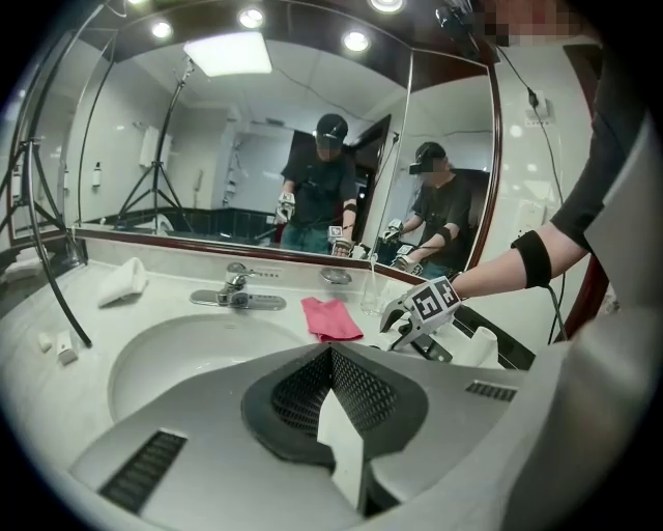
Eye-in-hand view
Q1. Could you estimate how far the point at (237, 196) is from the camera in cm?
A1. 198.8

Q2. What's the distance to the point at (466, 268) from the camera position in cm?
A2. 45.3

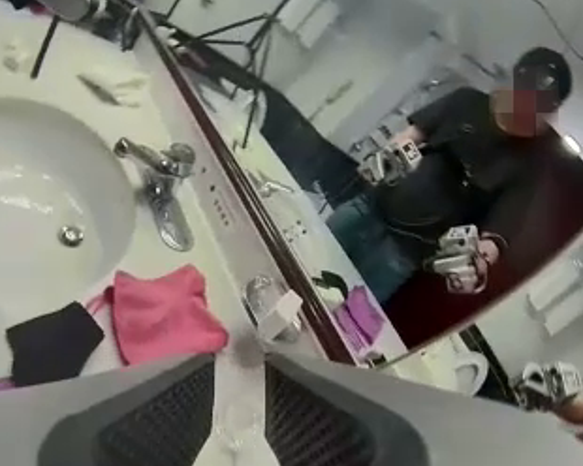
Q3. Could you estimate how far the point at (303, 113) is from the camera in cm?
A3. 202.2

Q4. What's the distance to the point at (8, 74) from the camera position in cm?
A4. 34.1

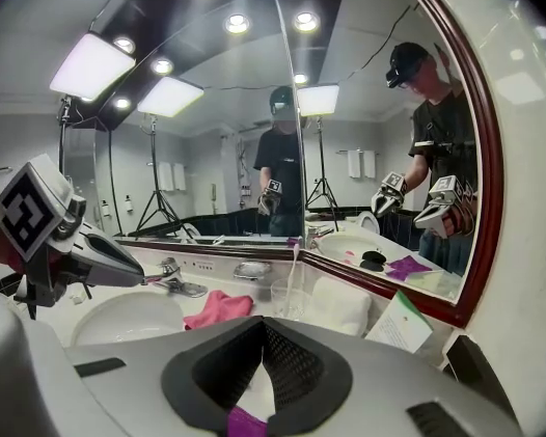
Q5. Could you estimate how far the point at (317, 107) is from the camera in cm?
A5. 117.9

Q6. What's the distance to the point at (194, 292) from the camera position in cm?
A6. 44.2

